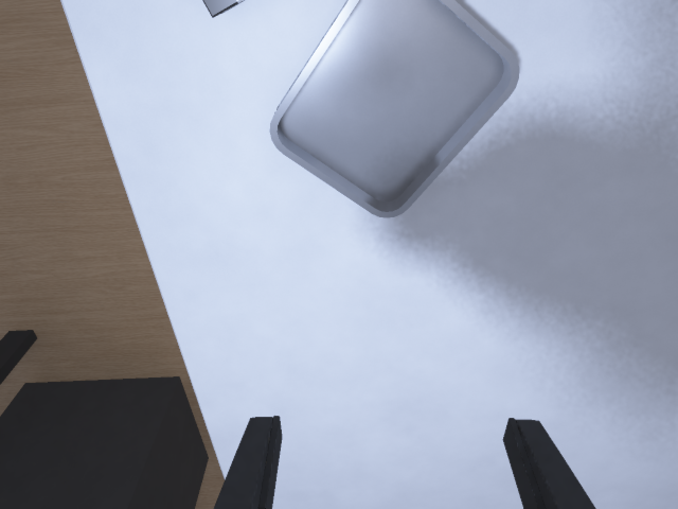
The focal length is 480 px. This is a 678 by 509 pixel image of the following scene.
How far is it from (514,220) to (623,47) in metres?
0.11

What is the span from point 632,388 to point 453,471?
0.556ft

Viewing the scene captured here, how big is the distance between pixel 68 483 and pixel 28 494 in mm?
105

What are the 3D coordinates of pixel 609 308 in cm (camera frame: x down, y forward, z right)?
(3.8, 33.5, 19.0)

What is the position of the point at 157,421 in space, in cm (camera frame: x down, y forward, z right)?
(52.8, 150.5, -57.4)

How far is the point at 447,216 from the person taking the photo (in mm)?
298

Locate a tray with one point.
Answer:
(392, 99)

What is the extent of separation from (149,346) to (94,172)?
621 millimetres

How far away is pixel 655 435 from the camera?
16.05 inches

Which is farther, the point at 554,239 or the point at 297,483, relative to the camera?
the point at 297,483

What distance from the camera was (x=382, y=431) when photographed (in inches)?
16.14

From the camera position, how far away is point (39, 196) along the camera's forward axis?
1.30 m

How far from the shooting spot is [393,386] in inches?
14.98

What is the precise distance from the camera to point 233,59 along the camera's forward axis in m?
0.25

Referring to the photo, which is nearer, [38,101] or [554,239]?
[554,239]

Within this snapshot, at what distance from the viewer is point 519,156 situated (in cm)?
27.6

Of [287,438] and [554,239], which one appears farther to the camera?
[287,438]

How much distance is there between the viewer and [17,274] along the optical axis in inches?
56.83
